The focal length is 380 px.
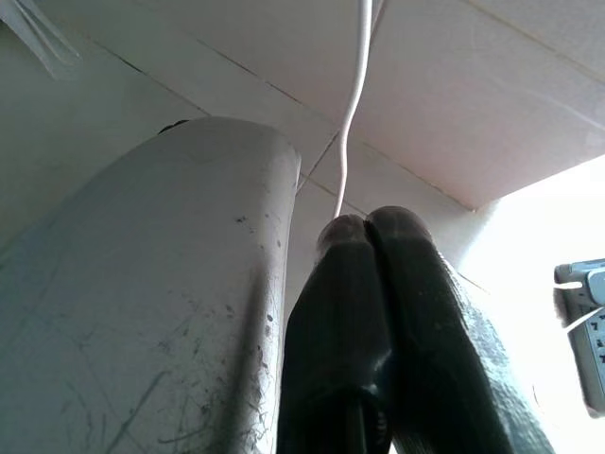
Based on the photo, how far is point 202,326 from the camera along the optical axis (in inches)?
3.60

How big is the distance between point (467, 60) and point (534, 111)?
0.073 meters

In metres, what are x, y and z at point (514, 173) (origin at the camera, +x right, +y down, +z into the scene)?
(0.233, -0.054, 0.417)

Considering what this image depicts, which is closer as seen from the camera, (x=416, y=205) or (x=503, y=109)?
(x=503, y=109)

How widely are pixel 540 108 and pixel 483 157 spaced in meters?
0.111

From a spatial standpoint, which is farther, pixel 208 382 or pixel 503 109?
pixel 503 109

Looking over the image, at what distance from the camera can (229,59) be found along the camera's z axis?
0.553m

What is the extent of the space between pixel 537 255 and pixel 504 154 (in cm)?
21.2

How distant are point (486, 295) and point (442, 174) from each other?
0.574 feet

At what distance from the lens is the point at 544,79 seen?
29.0cm

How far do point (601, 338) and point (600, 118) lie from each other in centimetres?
33.2

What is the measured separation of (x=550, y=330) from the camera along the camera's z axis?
0.508 metres

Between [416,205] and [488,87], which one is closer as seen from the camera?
[488,87]

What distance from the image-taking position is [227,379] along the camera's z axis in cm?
8.0

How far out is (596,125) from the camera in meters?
0.302

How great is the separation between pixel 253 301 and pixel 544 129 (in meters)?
0.340

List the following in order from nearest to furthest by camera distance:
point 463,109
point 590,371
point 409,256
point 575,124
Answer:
point 409,256 → point 575,124 → point 463,109 → point 590,371

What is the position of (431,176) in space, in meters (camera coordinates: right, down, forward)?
(0.179, -0.064, 0.531)

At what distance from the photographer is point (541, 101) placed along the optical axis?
31.0cm

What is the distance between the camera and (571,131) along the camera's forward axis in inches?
12.62

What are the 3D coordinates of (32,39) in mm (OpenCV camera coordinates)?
(-349, -236, 488)

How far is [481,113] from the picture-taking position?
36.2cm

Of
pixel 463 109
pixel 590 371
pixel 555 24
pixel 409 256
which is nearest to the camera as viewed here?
pixel 409 256
